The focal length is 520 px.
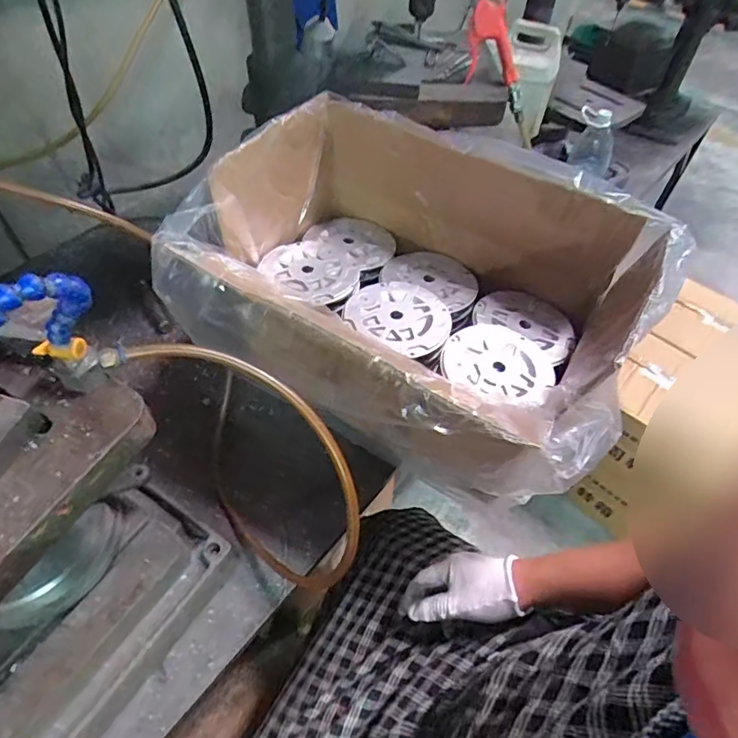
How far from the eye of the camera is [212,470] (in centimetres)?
73.3

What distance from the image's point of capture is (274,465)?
751 millimetres

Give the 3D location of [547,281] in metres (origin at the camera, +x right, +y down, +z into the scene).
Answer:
(0.244, -0.119, 0.716)

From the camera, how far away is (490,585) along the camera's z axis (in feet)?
1.729

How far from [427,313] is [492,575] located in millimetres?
324

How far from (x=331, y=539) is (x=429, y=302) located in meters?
0.338

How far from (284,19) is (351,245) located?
35.7cm

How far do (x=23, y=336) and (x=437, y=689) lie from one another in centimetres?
49.4

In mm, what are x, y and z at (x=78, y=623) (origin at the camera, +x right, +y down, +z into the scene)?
(-304, 266, 547)

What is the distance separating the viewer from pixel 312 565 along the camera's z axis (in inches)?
25.78

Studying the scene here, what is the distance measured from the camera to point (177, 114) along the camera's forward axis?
1.173 metres

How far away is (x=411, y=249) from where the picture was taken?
81.0 centimetres

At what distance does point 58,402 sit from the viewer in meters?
0.422

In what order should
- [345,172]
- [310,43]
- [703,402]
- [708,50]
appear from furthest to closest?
[708,50] → [703,402] → [310,43] → [345,172]

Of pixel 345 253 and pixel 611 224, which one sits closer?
pixel 611 224

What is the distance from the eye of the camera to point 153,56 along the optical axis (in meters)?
1.063

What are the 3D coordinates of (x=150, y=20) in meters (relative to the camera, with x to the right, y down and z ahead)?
(-0.419, -0.669, 1.005)

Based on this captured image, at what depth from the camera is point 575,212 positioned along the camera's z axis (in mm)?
621

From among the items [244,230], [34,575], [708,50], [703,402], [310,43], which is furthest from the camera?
[708,50]

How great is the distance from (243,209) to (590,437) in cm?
48.7

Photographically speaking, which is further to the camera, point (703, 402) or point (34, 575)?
point (703, 402)

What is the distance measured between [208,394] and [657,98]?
1480 millimetres

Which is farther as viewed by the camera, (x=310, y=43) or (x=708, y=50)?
(x=708, y=50)
